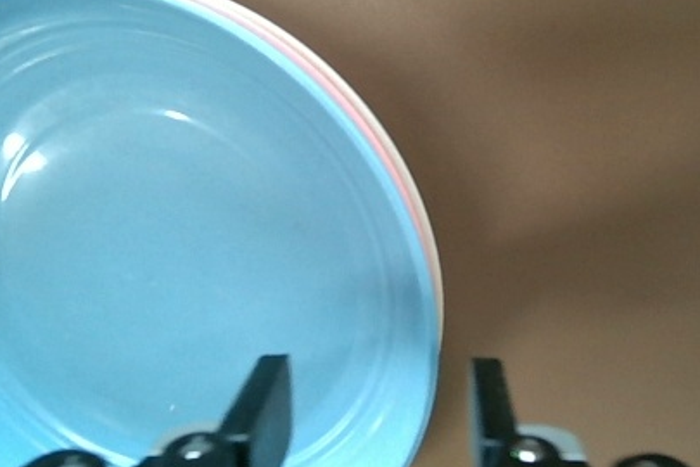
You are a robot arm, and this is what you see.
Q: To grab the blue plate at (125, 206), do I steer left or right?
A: Left, no doubt.
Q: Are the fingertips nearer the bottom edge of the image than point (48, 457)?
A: No.
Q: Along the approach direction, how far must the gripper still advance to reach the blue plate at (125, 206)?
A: 6.5cm ahead.
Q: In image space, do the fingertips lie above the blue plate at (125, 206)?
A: No.
